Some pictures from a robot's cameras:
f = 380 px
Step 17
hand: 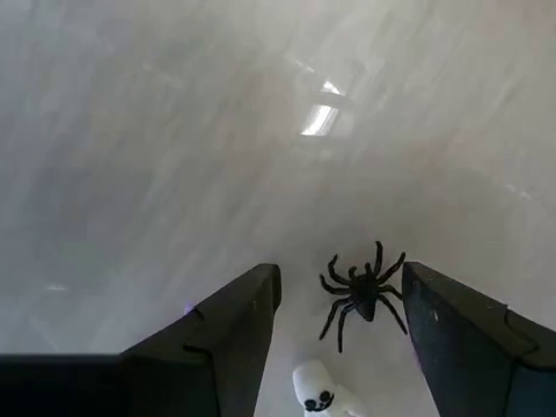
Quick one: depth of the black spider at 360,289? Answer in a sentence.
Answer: Seen from the camera, the black spider at 360,289 lies at a depth of 3.9 inches.
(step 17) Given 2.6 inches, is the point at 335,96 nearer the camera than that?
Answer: no
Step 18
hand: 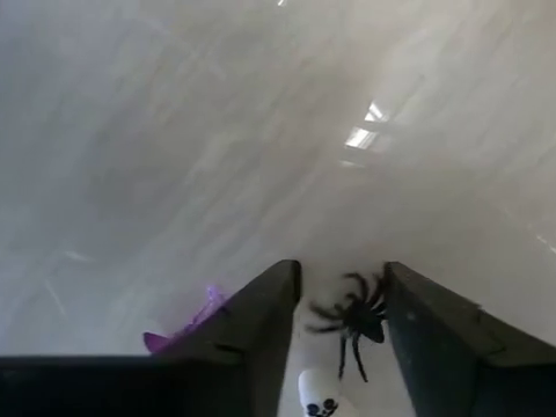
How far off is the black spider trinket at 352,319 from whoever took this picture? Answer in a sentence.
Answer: Looking through the camera, the black spider trinket at 352,319 is about 3.6 inches away.
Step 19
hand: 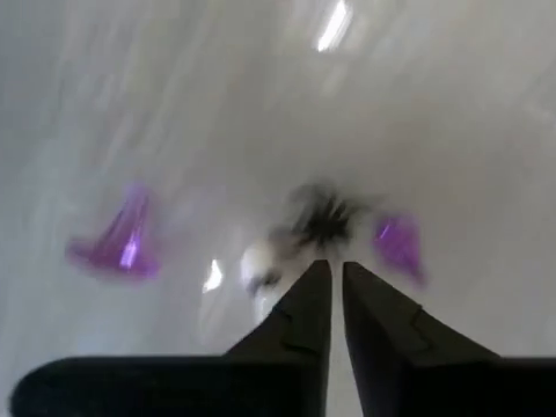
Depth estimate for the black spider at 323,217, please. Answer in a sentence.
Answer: From where the picture was taken, the black spider at 323,217 is about 4.6 inches away.
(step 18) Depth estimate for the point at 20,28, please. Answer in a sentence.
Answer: The range from the camera to the point at 20,28 is 3.0 inches.
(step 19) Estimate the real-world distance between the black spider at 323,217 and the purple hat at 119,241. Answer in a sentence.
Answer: The estimated distance from the purple hat at 119,241 to the black spider at 323,217 is 2.4 inches.
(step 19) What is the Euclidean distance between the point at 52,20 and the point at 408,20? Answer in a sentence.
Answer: The actual distance between the point at 52,20 and the point at 408,20 is close to 3.3 inches.
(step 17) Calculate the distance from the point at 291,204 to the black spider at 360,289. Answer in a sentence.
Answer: Measured point to point, the point at 291,204 and the black spider at 360,289 are 1.2 inches apart.
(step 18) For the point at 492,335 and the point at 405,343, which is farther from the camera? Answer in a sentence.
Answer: Of the point at 492,335 and the point at 405,343, the more distant from the viewpoint is the point at 405,343.
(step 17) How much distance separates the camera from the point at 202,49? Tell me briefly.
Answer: The point at 202,49 sits 3.1 inches from the camera.
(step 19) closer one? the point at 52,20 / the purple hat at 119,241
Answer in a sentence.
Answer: Of the point at 52,20 and the purple hat at 119,241, the one in front from the camera's view is the point at 52,20.
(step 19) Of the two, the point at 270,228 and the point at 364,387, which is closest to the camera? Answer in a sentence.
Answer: Between the point at 270,228 and the point at 364,387, the one that comes first in depth is the point at 364,387.
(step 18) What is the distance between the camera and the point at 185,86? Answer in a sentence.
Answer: The camera is separated from the point at 185,86 by 3.1 inches.
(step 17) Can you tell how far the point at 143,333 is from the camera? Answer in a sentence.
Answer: The point at 143,333 lies at roughly 3.8 inches from the camera.
